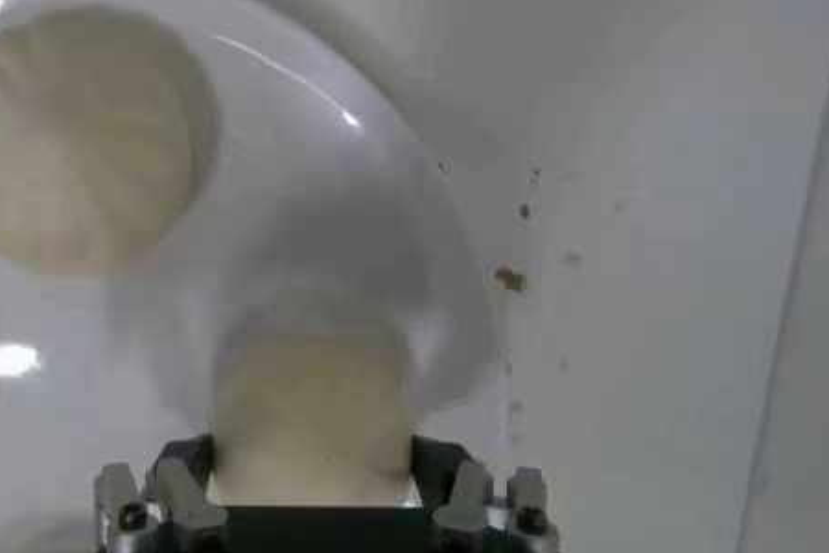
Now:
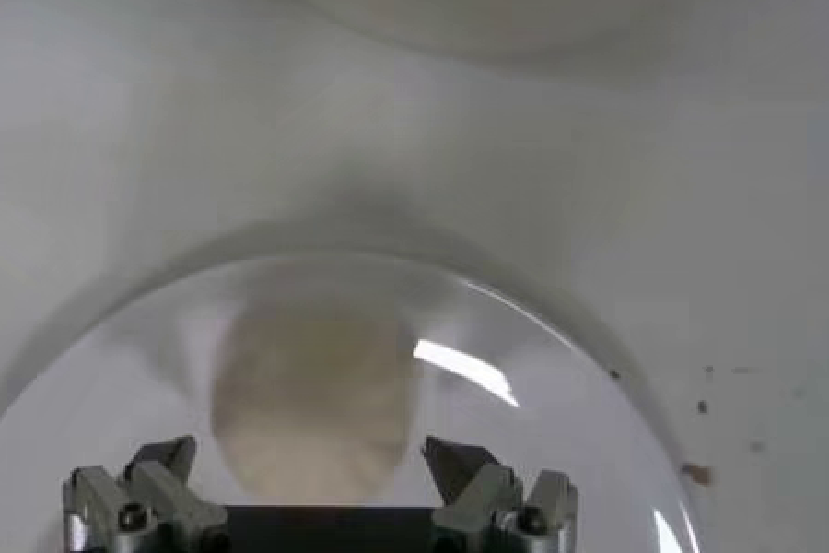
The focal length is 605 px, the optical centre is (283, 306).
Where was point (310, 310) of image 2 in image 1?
[80, 36]
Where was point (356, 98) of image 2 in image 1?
out of view
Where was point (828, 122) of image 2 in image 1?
out of view
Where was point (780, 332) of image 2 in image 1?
[611, 140]
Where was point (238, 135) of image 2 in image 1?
out of view
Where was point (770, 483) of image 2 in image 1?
[581, 297]
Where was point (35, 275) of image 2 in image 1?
out of view
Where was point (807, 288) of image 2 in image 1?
[644, 96]
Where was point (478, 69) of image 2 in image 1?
out of view
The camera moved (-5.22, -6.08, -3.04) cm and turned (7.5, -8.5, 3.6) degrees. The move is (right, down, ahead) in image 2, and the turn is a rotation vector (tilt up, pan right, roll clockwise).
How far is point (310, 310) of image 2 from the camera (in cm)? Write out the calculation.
In image 1: (80, 36)
Lens distortion: small
Without the rotation = (80, 36) rotated by (-7.5, 8.5, -3.6) degrees = (170, 144)
Shift in y = 144 - 310 = -166 px
Pixels from centre = 144 - 306 = -162 px
Depth = (focal length · move down - pixels from centre · move ahead) / shift = (605 · (-6.08) - (-162) · (-3.04)) / (-166) = (-3678.4 - 492.48) / (-166) = -4170.88 / (-166) = 25.1 cm
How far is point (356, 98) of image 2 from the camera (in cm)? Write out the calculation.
In image 1: out of view, so can't triangulate
Depth by eye ≈ 26.9 cm
